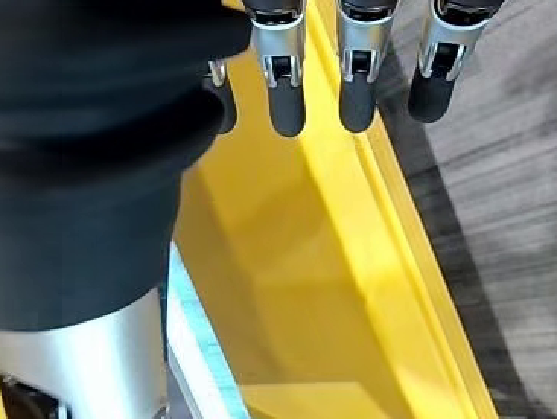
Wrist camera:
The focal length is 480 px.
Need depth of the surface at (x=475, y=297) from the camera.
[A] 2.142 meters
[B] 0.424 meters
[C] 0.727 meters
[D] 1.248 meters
[C]
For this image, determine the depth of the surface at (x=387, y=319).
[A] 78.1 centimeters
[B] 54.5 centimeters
[B]
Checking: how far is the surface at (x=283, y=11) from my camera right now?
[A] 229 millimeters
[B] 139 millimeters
[B]
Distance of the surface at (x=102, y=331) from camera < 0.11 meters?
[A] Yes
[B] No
[A]
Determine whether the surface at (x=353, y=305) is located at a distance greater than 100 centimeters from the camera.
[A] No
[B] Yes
[A]
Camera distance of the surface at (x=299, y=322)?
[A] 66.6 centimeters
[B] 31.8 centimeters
[A]
